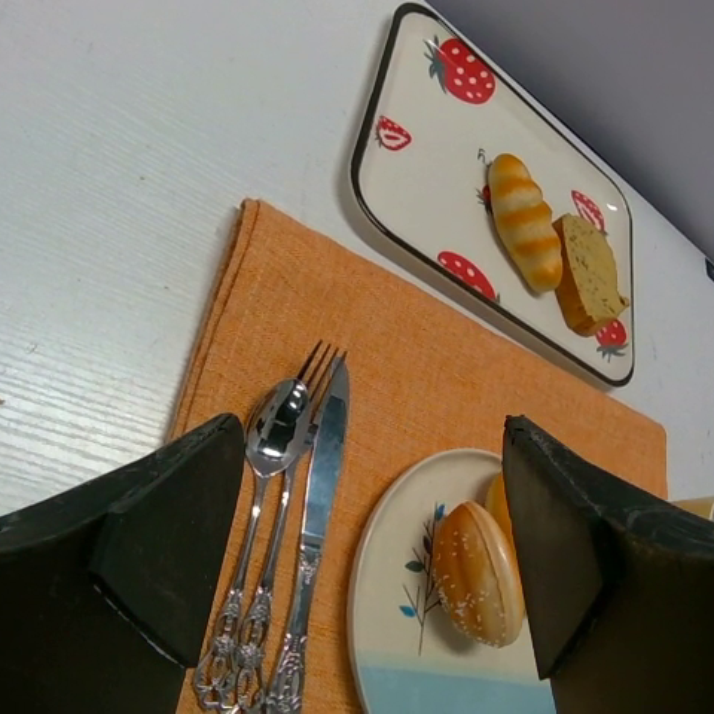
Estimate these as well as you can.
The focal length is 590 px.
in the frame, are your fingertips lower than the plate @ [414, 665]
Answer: No.
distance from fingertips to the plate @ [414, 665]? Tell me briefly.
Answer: Straight-line range from the fingertips to the plate @ [414, 665]: 248 mm.
